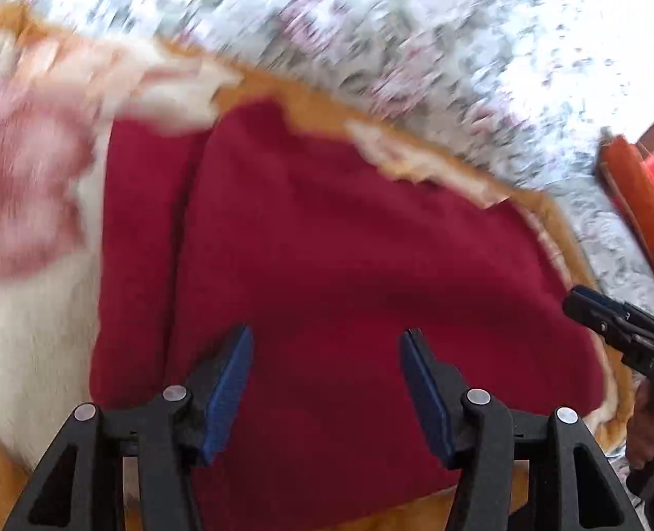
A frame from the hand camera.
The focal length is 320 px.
Input: What distance is the floral bedspread near (381, 24) from the camera at?
(1) 15.3 centimetres
(2) 34.3 centimetres
(3) 22.9 centimetres
(4) 51.4 centimetres
Output: (2)
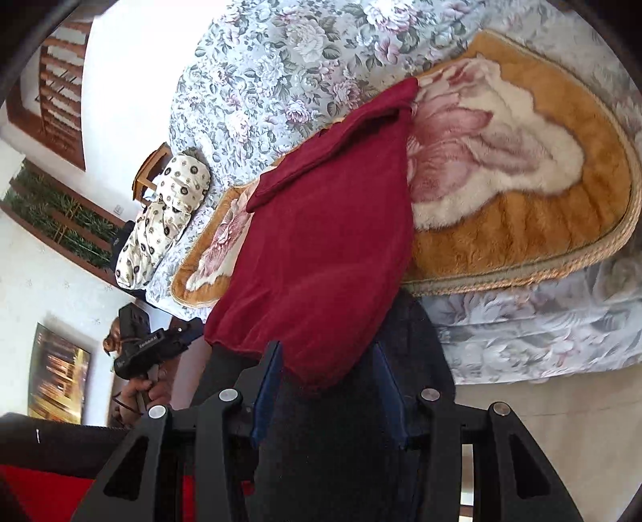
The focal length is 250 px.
Input: What distance is the patterned pillow near (164, 213) from the camera at?
(1) 78.1 centimetres
(2) 53.1 centimetres
Output: (1)
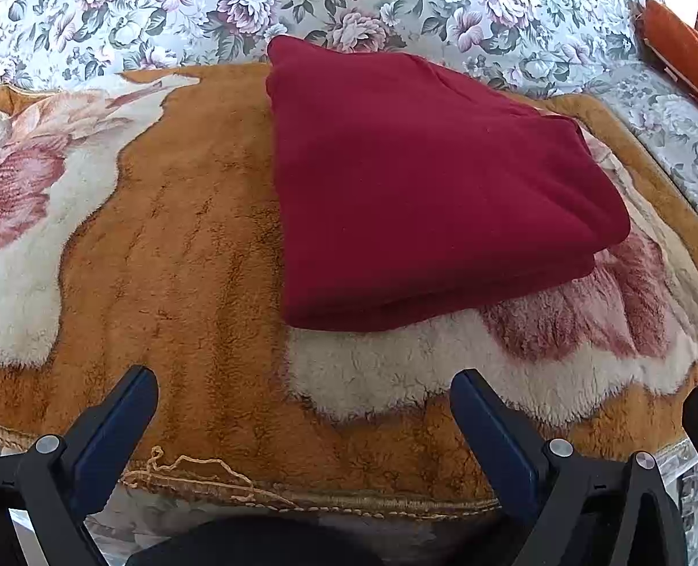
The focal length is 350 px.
Input: What distance is the plush flower-patterned mat near (205, 269) from the camera at?
(1) 17.9 centimetres
(2) 10.1 centimetres
Output: (1)
